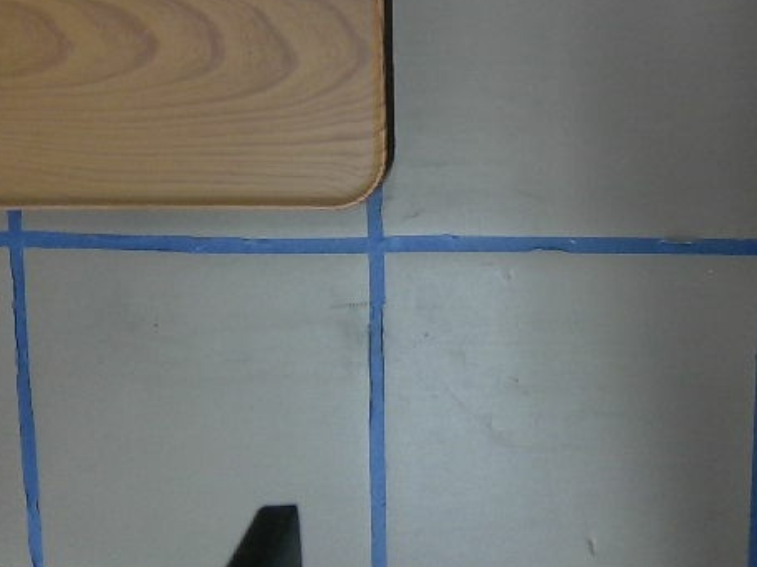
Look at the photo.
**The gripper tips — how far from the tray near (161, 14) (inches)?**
16.9 in.

